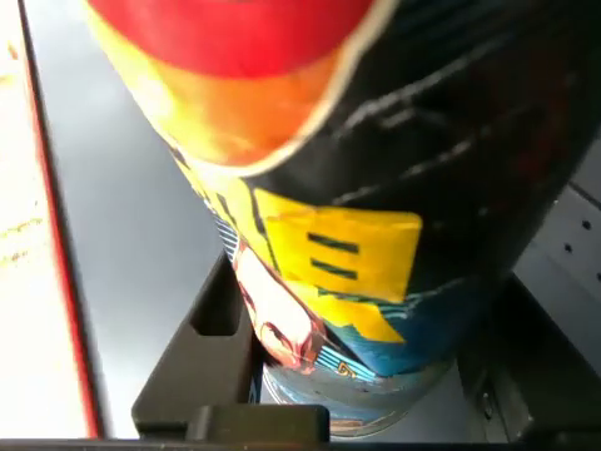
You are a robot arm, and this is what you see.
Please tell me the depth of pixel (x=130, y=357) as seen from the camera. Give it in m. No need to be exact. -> Around 0.26 m
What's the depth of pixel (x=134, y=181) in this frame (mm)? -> Around 353 mm
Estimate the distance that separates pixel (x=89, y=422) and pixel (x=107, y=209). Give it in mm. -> Around 163 mm
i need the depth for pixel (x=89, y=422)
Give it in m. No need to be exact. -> Around 0.24 m
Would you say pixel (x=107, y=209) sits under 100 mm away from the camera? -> No
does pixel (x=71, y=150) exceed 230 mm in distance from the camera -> Yes
